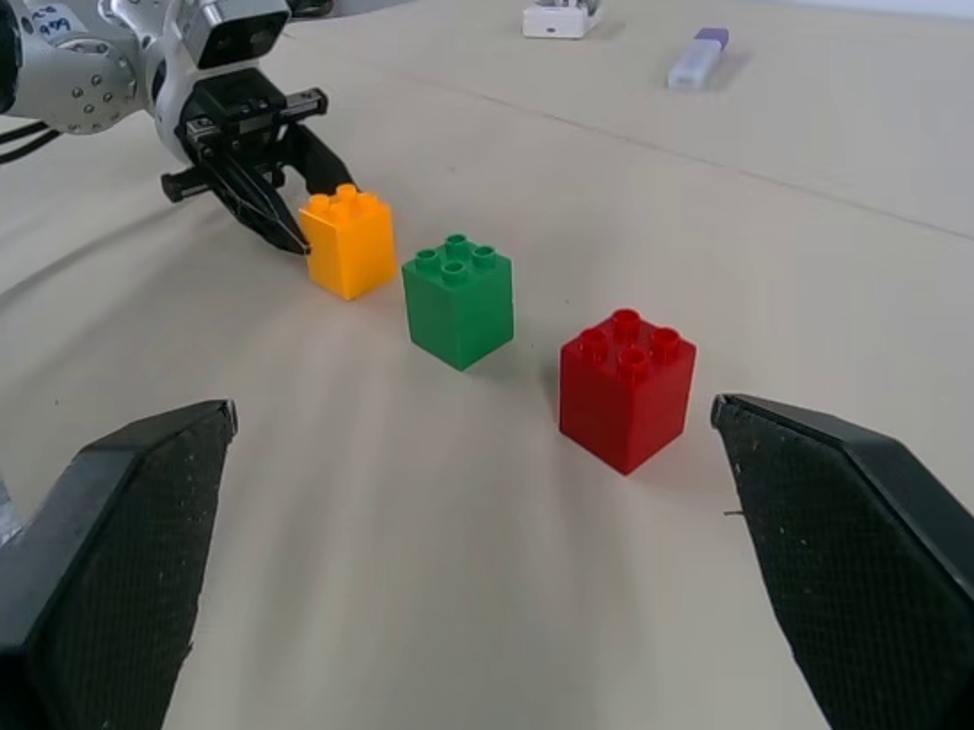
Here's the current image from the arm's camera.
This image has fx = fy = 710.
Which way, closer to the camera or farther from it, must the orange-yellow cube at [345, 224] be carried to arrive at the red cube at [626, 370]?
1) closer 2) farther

1) closer

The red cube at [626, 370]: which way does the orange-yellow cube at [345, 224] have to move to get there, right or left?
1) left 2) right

2) right

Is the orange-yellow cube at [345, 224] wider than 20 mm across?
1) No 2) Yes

2) Yes

